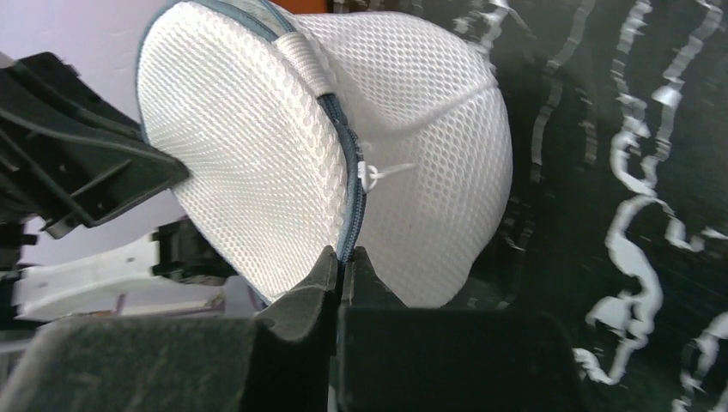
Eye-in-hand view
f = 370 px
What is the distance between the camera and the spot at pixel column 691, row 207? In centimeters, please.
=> About 15 cm
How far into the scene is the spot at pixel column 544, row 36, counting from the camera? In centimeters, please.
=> About 20 cm
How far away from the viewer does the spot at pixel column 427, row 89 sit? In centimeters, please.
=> About 15 cm
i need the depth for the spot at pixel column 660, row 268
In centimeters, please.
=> About 15 cm
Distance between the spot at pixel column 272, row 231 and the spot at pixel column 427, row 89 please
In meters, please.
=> About 0.10 m
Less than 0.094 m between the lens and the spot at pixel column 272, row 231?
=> Nope
